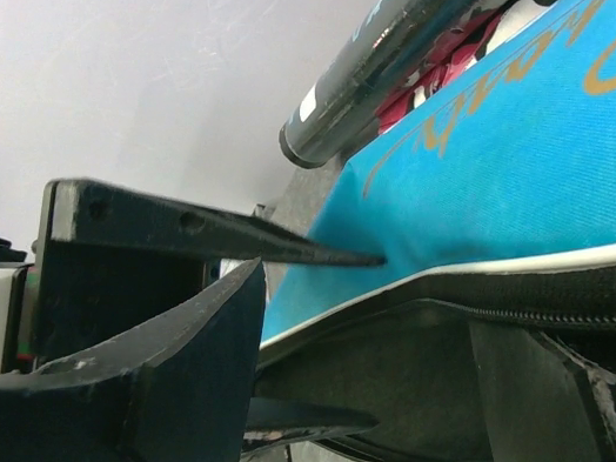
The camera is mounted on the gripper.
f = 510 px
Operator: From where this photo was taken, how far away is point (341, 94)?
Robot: 45 cm.
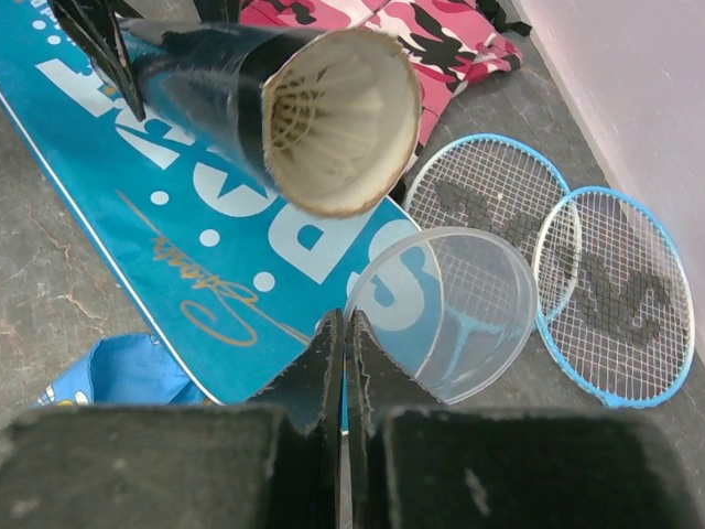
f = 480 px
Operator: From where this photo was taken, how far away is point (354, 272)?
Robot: 44 cm.
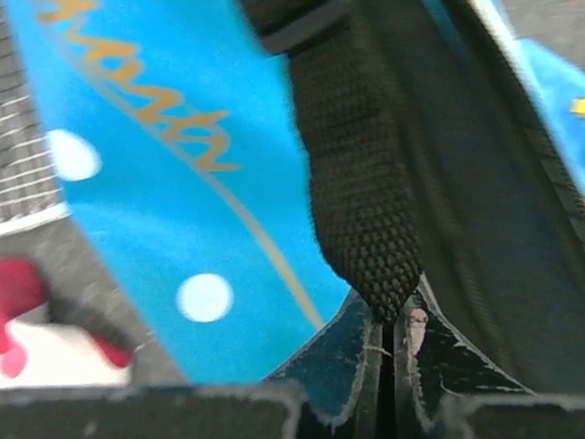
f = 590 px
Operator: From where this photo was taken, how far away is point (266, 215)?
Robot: 19 cm.
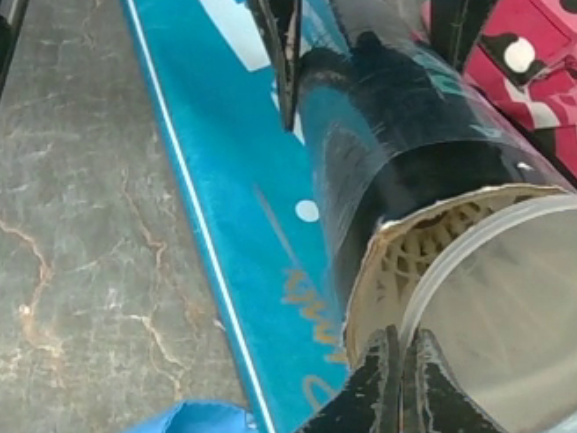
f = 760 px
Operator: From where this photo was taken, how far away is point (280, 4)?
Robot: 31 cm.
